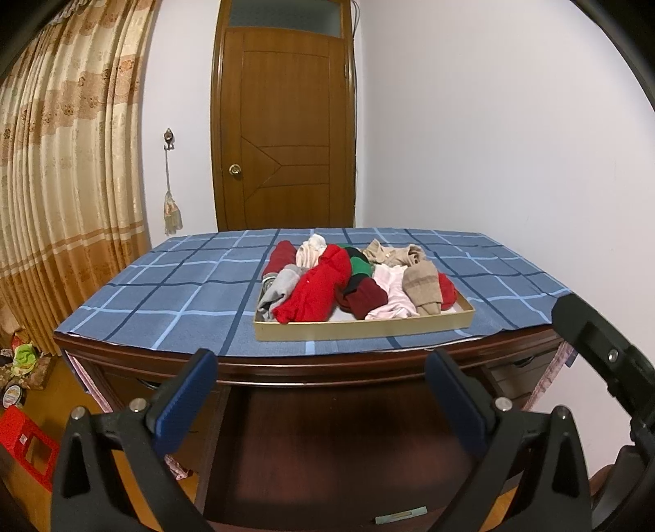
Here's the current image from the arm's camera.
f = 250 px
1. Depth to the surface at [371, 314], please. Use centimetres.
32.6 centimeters
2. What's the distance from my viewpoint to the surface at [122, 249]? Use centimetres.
102.6 centimeters
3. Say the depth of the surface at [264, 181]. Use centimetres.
136.3 centimeters
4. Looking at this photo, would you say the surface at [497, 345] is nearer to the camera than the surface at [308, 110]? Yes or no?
Yes
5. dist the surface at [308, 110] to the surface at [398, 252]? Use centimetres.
131.2 centimeters
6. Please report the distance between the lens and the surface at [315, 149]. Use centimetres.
139.8 centimeters
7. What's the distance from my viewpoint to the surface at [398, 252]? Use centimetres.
42.5 centimeters
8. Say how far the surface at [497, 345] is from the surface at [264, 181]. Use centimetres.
139.7 centimeters
